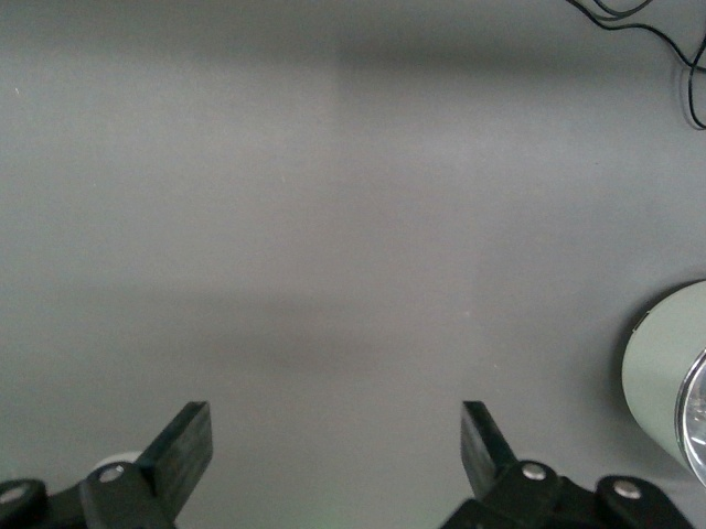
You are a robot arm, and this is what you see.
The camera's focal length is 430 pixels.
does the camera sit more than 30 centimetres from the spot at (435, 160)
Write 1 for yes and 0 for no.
1

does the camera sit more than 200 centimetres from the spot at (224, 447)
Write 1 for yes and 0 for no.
0

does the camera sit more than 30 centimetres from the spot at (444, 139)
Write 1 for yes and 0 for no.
1

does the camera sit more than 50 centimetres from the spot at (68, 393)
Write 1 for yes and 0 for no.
1

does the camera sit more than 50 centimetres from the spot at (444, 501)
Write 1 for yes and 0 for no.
1

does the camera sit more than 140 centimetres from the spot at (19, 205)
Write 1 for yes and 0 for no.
0

